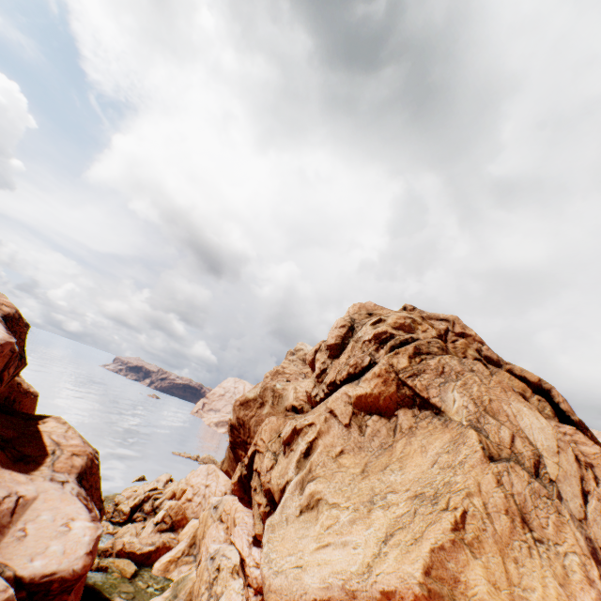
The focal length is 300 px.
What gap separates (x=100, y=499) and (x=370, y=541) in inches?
884

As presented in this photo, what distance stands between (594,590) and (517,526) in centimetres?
367

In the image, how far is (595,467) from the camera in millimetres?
22297

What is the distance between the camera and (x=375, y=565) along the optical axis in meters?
13.9

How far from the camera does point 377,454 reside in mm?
20203

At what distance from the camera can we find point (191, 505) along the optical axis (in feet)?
154

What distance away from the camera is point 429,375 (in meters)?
23.5

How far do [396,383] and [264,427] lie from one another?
12.0 metres

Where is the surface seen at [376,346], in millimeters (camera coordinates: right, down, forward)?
(6434, 3877, 25578)

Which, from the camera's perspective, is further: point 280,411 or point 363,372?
point 280,411

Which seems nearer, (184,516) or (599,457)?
(599,457)

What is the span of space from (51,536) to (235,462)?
2493 centimetres

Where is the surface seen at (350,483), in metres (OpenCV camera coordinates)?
(3.05, 11.09, 18.25)

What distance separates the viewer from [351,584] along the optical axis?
13578 mm

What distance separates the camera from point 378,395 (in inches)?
893

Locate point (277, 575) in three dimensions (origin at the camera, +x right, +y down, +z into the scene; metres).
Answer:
(-1.10, 13.08, 14.31)

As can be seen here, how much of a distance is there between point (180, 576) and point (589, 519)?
124ft

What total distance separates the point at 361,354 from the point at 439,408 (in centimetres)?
694

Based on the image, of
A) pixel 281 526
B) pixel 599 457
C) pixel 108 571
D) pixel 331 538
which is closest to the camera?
pixel 331 538

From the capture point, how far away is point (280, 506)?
17.6m

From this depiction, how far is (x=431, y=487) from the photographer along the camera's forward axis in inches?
667

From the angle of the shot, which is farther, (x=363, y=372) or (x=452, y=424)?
(x=363, y=372)

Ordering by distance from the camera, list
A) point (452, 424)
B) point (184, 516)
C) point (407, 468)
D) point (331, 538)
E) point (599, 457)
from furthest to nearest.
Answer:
point (184, 516) → point (599, 457) → point (452, 424) → point (407, 468) → point (331, 538)
